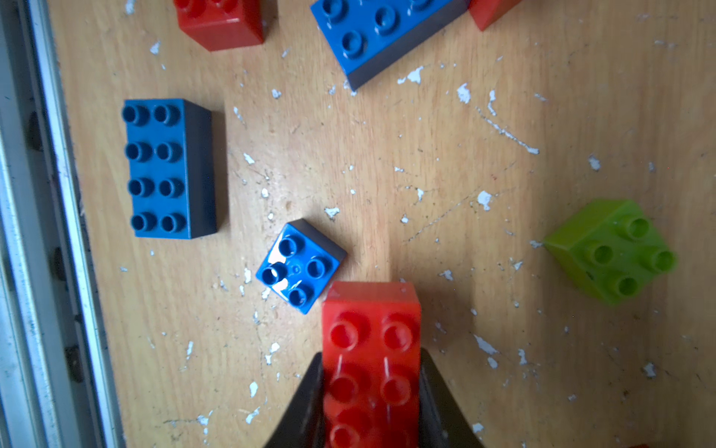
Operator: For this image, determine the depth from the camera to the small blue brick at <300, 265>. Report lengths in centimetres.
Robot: Approx. 11.9 centimetres.
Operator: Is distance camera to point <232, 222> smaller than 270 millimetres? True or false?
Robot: True.
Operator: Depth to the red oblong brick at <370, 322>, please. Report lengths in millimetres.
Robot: Approx. 76 millimetres.
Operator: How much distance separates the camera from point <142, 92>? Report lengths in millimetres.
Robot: Approx. 138 millimetres.
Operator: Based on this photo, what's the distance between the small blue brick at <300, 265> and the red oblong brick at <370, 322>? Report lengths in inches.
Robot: Approx. 2.1 inches.
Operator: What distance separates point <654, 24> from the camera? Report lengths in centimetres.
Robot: Approx. 10.9 centimetres.
